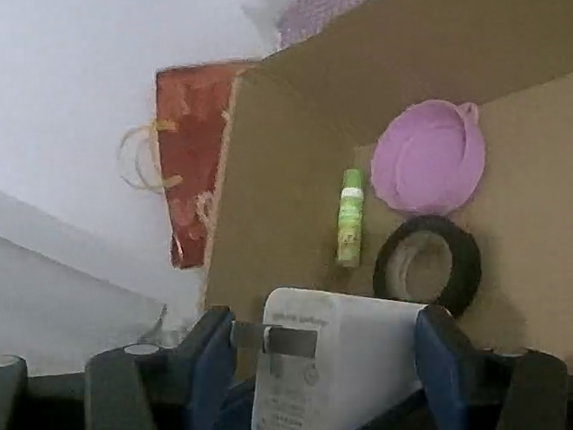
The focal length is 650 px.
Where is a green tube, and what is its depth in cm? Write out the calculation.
Pixel: (348, 218)
Edge pixels: (347, 268), (353, 168)
Apparent size = √((353 − 347)² + (268 − 168)²) = 100 px
True size ≈ 6.6 cm
Depth = focal length × true size ÷ apparent size = 650 × 6.6 ÷ 100 = 42.9 cm
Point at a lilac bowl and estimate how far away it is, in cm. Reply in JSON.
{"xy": [428, 156], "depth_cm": 38.2}
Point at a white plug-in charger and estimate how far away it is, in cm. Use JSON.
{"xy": [322, 381], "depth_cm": 12.8}
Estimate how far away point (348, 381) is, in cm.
12.6
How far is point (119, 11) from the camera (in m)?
1.010
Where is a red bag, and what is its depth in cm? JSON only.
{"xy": [189, 173], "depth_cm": 87.4}
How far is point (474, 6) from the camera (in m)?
0.318
